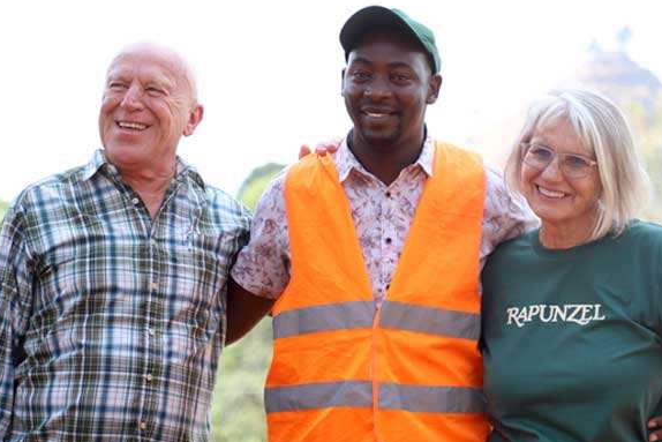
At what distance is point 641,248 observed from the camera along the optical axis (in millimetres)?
3048

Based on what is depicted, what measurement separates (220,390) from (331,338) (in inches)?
128

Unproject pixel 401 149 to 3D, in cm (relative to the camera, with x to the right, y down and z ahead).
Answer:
(22, -23, 350)

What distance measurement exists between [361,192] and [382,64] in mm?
403

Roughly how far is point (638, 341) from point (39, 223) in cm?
178

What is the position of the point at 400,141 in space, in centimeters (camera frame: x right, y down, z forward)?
(22, -25, 348)

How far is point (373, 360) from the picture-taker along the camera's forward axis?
10.7ft

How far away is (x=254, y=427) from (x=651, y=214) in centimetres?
247

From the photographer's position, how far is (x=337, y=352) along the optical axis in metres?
3.30

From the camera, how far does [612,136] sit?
3.11 metres

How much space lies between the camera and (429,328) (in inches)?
131

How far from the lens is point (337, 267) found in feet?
11.0

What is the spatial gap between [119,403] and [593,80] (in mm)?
5453

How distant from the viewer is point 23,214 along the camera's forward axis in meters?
3.37

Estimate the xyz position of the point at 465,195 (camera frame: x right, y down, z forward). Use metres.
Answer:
(0.42, -0.08, 3.46)

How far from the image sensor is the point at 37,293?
3.39 meters

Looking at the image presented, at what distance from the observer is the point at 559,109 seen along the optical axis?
124 inches

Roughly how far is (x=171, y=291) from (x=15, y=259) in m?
0.48
